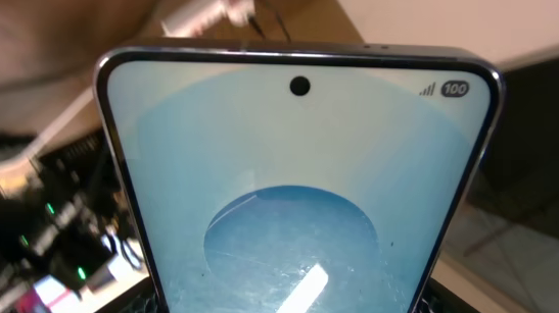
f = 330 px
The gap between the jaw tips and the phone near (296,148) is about 5.0 centimeters.
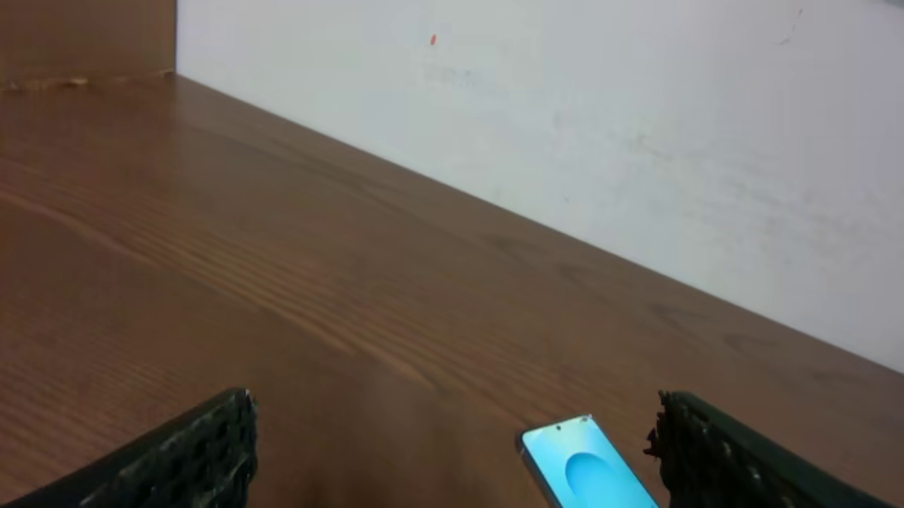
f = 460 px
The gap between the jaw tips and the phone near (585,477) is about 23.8 centimeters.
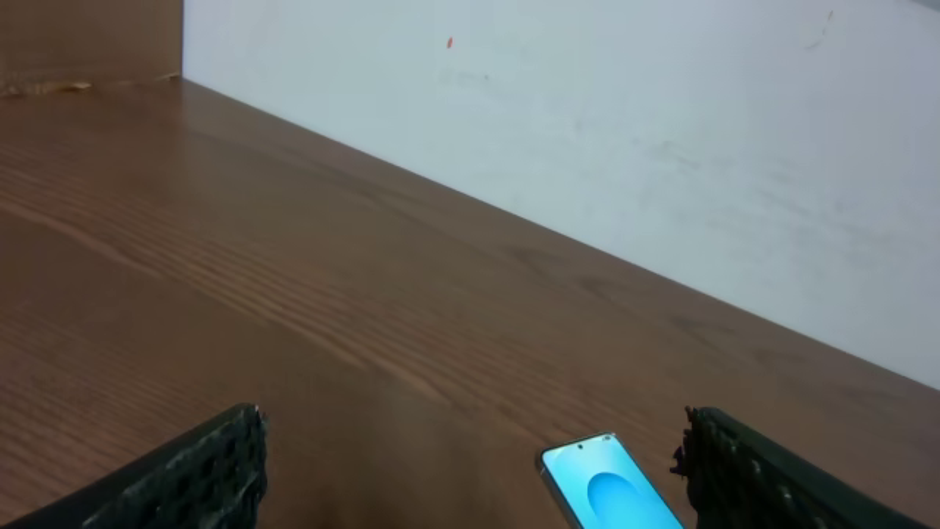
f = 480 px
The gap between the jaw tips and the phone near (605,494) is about 23.7 centimeters.
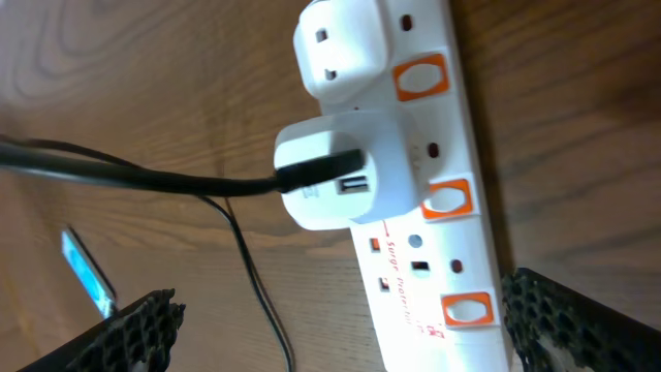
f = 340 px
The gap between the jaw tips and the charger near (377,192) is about 5.0 centimeters.
